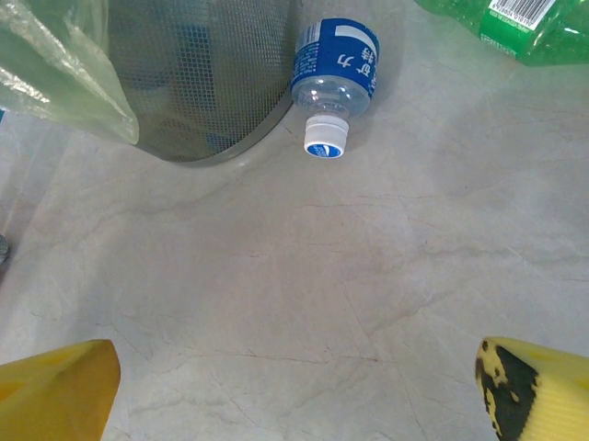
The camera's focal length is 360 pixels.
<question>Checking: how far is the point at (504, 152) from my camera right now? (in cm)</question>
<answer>24.1</answer>
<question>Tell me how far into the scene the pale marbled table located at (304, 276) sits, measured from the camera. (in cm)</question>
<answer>28.4</answer>
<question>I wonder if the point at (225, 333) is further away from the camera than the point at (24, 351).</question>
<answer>No</answer>
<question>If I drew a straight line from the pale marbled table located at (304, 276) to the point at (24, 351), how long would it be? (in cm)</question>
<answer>35.3</answer>
